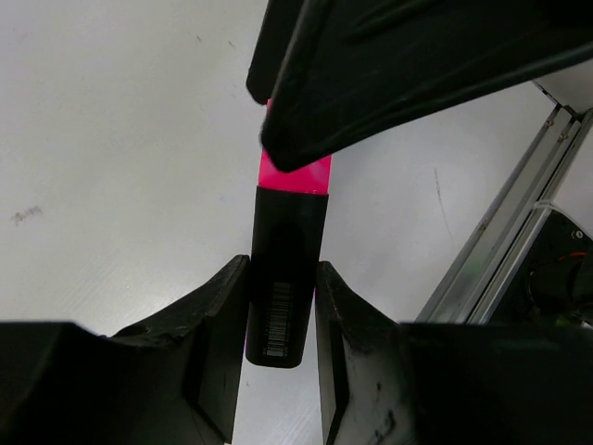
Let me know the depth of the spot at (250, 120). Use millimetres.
Approximately 413 millimetres.

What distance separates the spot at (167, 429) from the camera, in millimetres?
Approximately 64 millimetres.

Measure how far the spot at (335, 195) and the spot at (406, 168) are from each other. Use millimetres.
Approximately 99 millimetres.

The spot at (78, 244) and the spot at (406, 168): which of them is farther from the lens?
The spot at (406, 168).

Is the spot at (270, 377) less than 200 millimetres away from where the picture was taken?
No.

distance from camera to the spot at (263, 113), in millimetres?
Approximately 418 millimetres.

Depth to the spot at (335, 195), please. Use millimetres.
Approximately 420 millimetres.

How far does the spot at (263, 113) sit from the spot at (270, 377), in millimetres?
Approximately 289 millimetres.

